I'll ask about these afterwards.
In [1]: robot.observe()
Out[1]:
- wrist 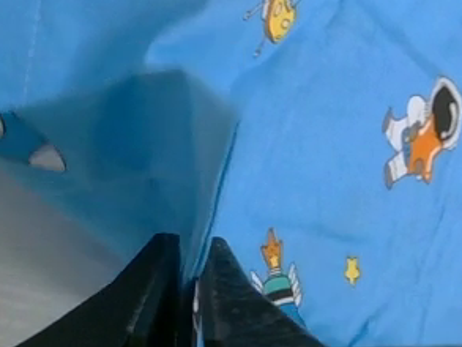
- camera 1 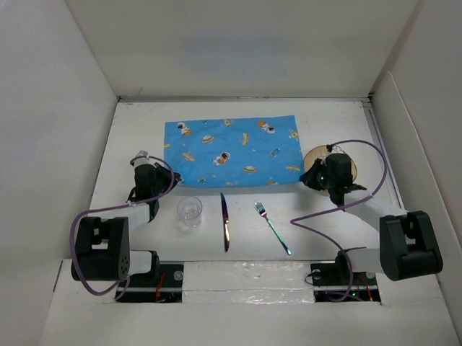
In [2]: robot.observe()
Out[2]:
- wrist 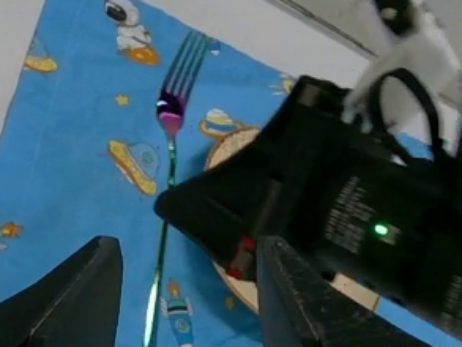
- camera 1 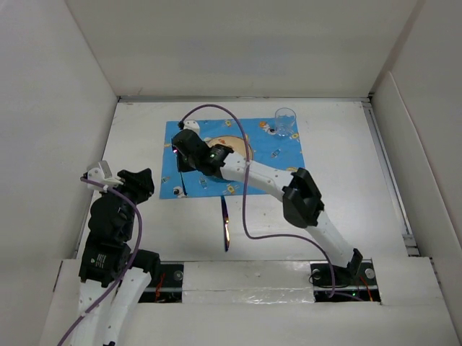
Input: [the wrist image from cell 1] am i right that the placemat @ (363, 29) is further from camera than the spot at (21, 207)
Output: Yes
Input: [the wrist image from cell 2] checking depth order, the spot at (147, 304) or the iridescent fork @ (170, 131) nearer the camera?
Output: The spot at (147, 304)
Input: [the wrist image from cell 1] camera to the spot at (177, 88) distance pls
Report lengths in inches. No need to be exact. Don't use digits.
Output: Six inches
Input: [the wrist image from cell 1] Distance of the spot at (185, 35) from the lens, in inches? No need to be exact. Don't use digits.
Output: Seven inches
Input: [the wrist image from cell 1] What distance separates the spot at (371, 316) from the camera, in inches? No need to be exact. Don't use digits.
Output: Eleven inches
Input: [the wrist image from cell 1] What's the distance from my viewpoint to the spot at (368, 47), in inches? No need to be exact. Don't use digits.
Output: Ten inches
